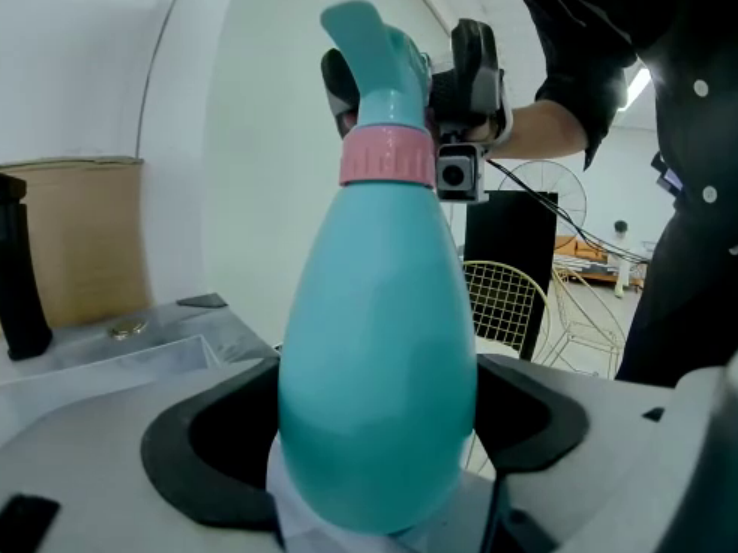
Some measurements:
[request] Distance of the teal plastic spray bottle from the lens? Answer in a sentence.
[reply] The teal plastic spray bottle has a depth from the camera of 6.2 cm.
[request] How long is the pink collar please? Answer in a sentence.
[reply] Judging from the image, the pink collar is about 3.5 cm long.
[request] How long would a straight line from the pink collar at (389, 155) to the teal plastic spray bottle at (383, 358) be? Answer in a sentence.
[reply] The 3D distance between the pink collar and the teal plastic spray bottle comes to 6.6 cm.
